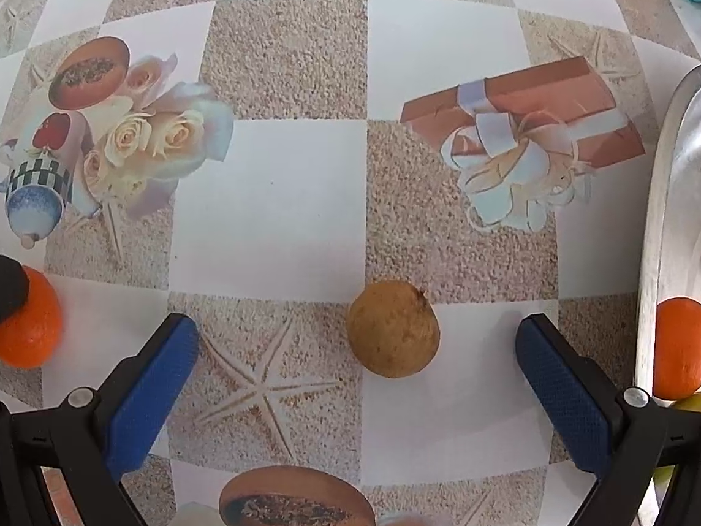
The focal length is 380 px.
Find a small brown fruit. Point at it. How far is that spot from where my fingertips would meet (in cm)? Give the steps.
Where the fingertips would meet: at (357, 313), depth ≈ 12.9 cm
Small brown fruit: at (391, 323), depth ≈ 8.9 cm
Forward = object depth - fingertip depth = 8.9 - 12.9 = -4.0 cm
Right of the fingertips ≈ 0.8 cm
Down from the fingertips ≈ -0.9 cm
Total distance = √(forward² + right² + down²) = √((-4.0)² + 0.8² + (-0.9)²) = 4.2 cm
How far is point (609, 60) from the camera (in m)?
0.13
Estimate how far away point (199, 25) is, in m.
0.14
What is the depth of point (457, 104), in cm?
12.6
